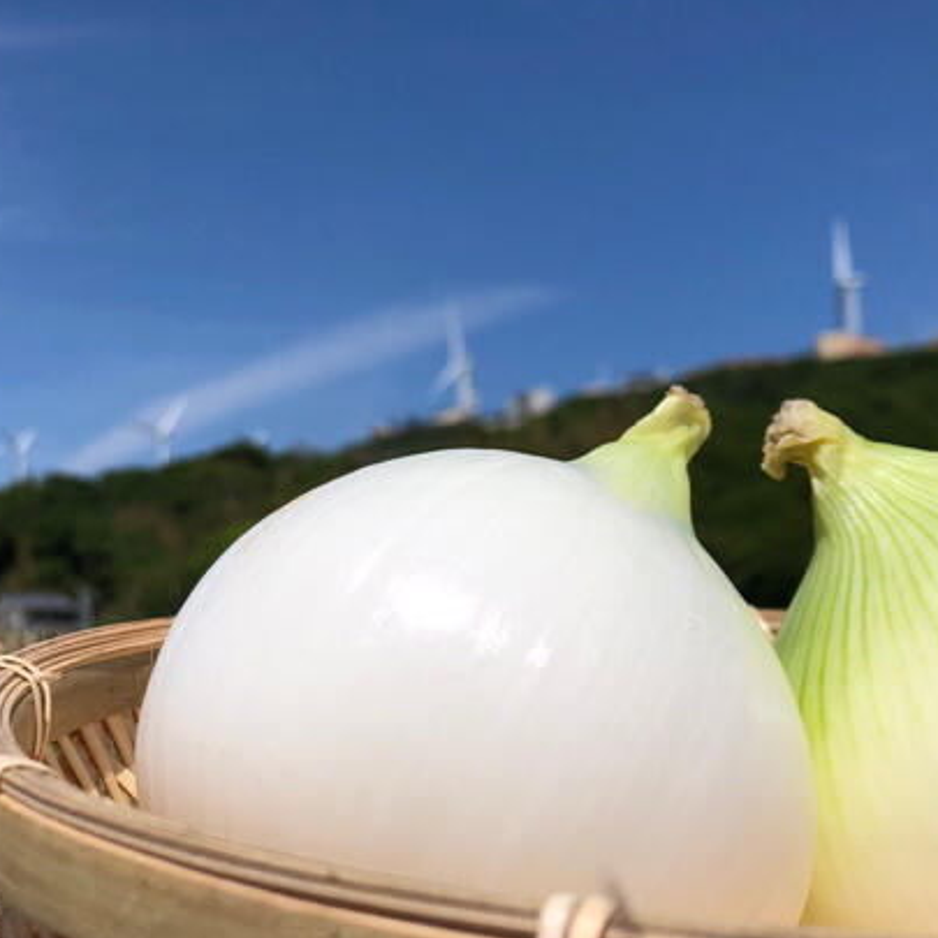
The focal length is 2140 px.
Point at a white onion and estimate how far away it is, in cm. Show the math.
Pixel: (494, 689)
Endpoints: (165, 647), (800, 730)
Span in the image = sqrt((800 - 165)**2 + (730 - 647)**2) = 640 px
Real span ~ 9.0 cm
Distance = focal length * real span / span in the image = 2140 * 9.0 / 640 = 30.1 cm
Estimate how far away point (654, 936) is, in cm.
24.7
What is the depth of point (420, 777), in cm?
29.4
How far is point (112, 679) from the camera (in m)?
0.391
